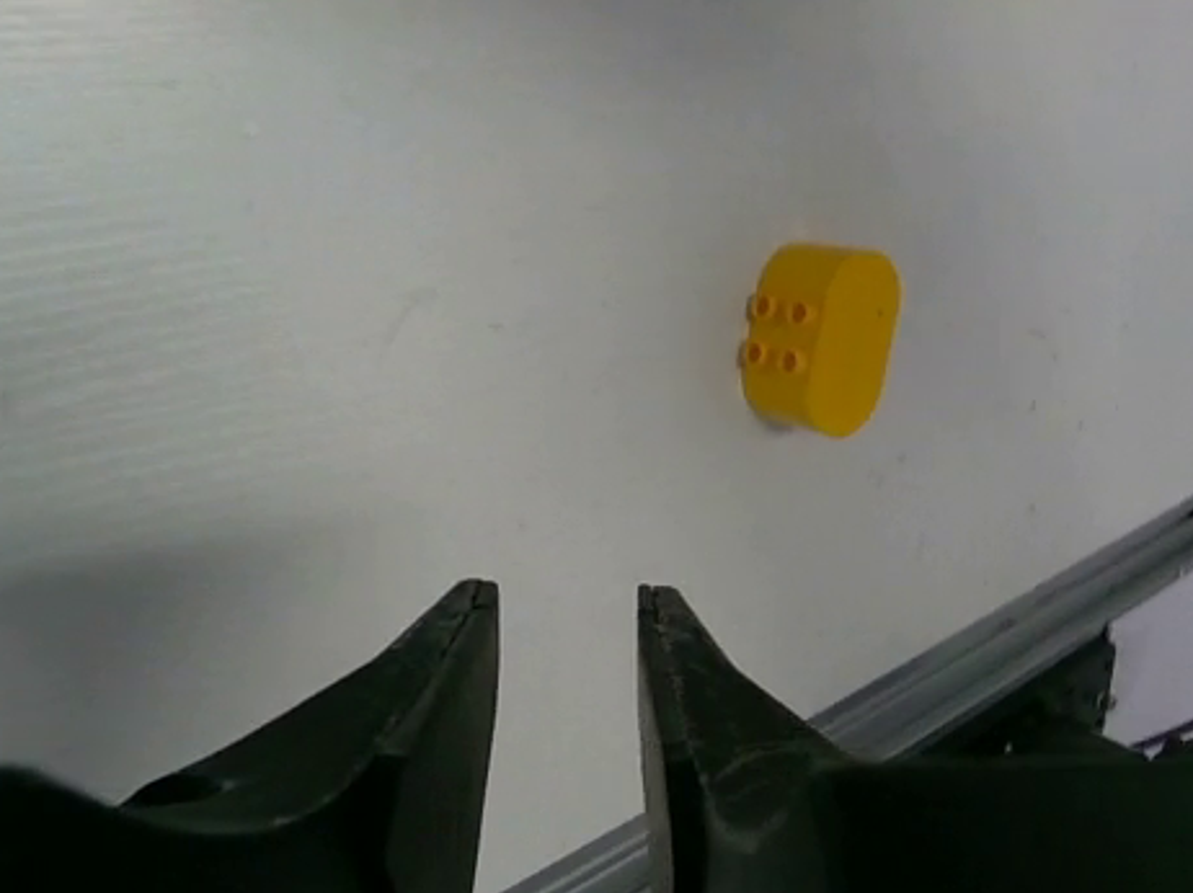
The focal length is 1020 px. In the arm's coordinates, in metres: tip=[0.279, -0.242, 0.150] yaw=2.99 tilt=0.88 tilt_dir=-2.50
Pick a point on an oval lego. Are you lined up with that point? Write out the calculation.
Oval lego: pixel (819, 336)
Going straight down, the gripper lands at: (230, 435)
Error right in the image ≈ 0.181 m
Error up in the image ≈ 0.010 m
Image right, in the arm's axes = (cos(yaw), sin(yaw)) = (cos(2.99), sin(2.99)) = (-0.989, 0.151)
Image up, in the arm's axes = (-sin(yaw), cos(yaw)) = (-0.151, -0.989)
Move = error right · image right + error up · image up = 0.181 · (-0.989, 0.151) + 0.010 · (-0.151, -0.989) = (-0.181, 0.017) m
Goal = tip + move = (0.279, -0.242) + (-0.181, 0.017) = (0.098, -0.225) m
Length of the move = √((-0.181)² + 0.017²) = 0.182 m
Lined up (within 0.02 m)? 0.182 ≥ 0.02, so no
